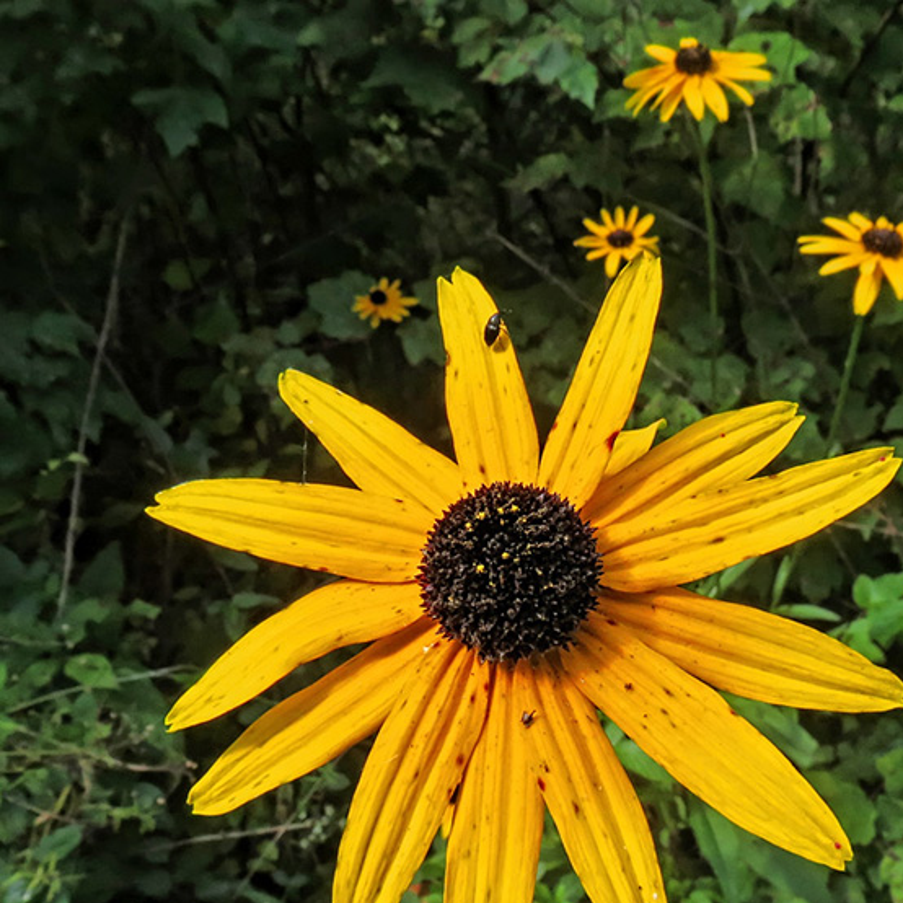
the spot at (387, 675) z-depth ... 0.111 m
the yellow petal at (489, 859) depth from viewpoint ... 0.104 m
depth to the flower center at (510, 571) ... 0.108 m
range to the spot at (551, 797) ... 0.106 m
